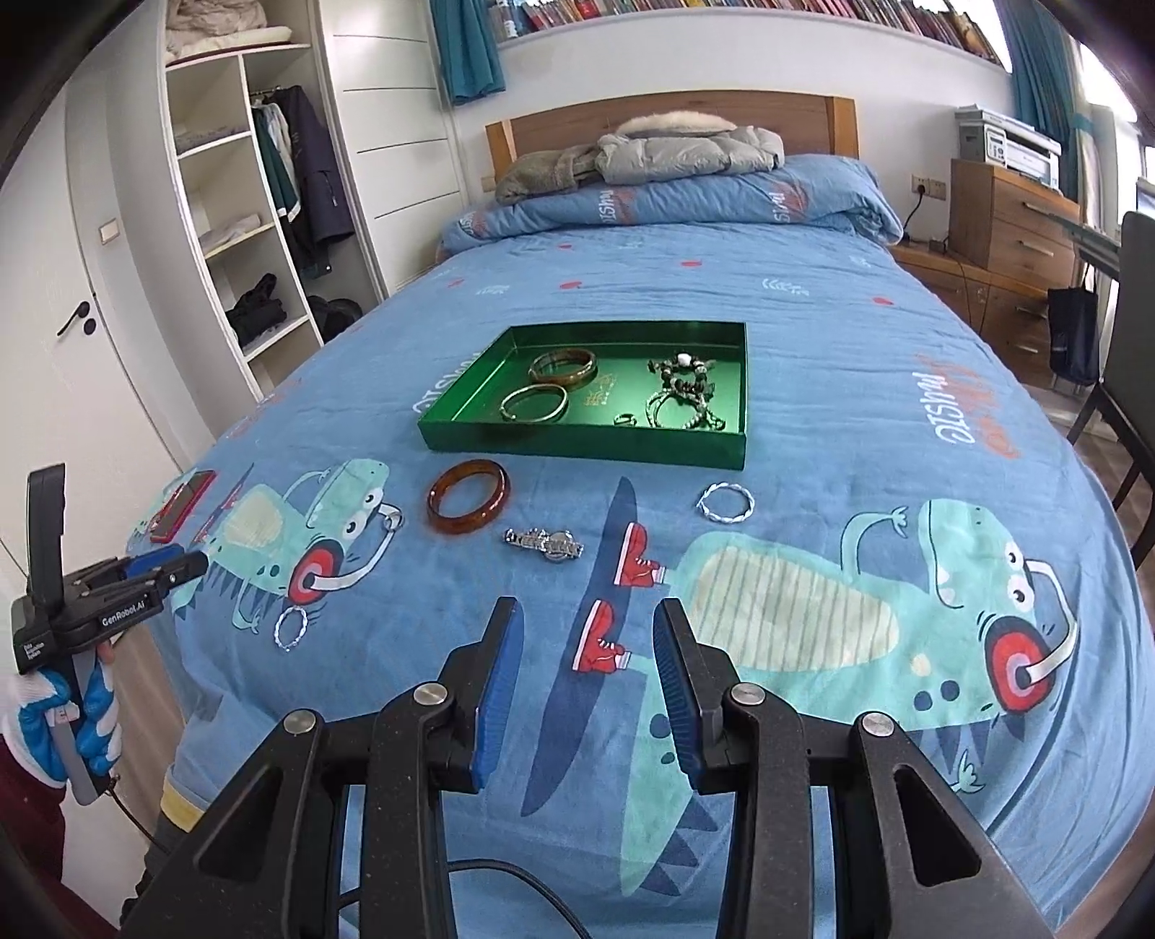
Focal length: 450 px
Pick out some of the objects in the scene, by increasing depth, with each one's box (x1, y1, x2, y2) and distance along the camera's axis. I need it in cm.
1. brown bangle: [427, 459, 510, 535]; 34.1 cm
2. green tray: [418, 321, 747, 470]; 40.9 cm
3. brown bangle: [528, 347, 598, 389]; 50.3 cm
4. gray jacket: [596, 126, 785, 185]; 109.8 cm
5. gray jacket: [494, 145, 600, 205]; 120.5 cm

